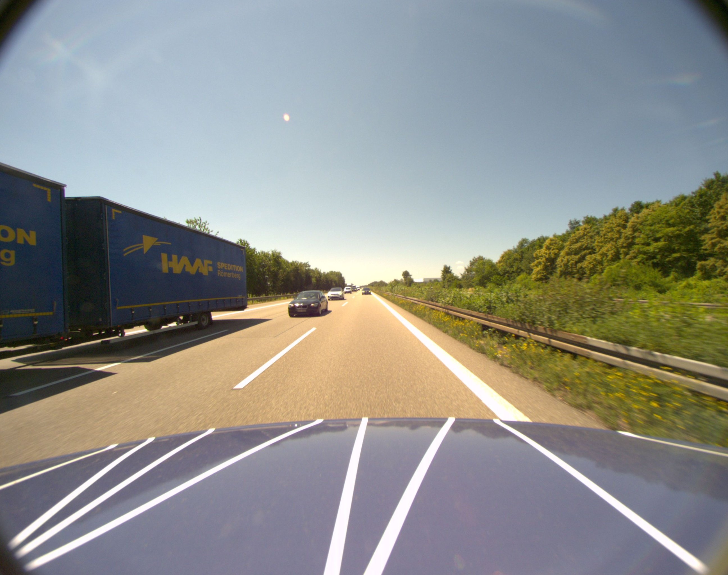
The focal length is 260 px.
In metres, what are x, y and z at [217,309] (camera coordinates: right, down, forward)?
(-6.50, 0.85, 11.25)

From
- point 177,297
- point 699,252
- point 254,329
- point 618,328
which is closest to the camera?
point 618,328

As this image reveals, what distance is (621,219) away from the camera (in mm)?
37581

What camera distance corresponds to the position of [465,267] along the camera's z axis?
236 ft

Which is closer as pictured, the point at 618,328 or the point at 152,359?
the point at 618,328

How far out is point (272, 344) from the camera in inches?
303

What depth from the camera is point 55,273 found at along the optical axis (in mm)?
5394

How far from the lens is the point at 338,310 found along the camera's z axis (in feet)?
59.2

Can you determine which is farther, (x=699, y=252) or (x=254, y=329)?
(x=699, y=252)

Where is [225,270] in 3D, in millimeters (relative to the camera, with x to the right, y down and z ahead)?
(-6571, -946, 12032)

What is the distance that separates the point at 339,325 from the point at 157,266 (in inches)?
263

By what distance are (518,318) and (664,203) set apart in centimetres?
4428

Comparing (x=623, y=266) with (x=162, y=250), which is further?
(x=623, y=266)

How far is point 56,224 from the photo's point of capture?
5.44 meters

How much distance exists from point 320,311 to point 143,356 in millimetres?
8338

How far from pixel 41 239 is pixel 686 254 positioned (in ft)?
163

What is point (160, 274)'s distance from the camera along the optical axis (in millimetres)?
8182

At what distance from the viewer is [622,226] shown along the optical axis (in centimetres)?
3764

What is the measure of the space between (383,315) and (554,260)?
54597 millimetres

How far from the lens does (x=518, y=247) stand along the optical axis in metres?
64.9

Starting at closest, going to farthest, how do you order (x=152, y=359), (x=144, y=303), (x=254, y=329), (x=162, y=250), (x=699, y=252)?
(x=152, y=359)
(x=144, y=303)
(x=162, y=250)
(x=254, y=329)
(x=699, y=252)

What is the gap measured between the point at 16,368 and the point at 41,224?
374 centimetres

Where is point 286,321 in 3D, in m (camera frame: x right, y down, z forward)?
(-4.10, 1.60, 13.27)
